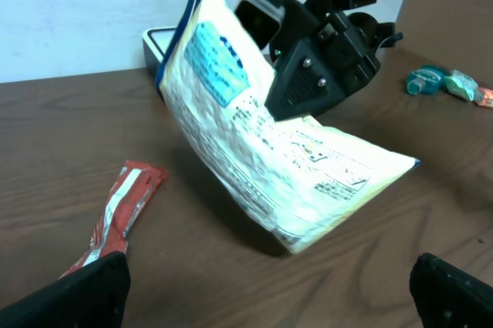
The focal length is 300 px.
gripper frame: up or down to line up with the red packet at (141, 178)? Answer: It's down in the gripper's frame.
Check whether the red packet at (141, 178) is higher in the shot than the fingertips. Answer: Yes.
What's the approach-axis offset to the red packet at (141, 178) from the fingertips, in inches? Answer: Close to 10 inches.
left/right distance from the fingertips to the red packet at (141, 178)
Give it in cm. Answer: I'd say 15 centimeters to the left.
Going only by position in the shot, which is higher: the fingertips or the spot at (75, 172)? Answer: In the shot, the spot at (75, 172) appears higher than the fingertips.
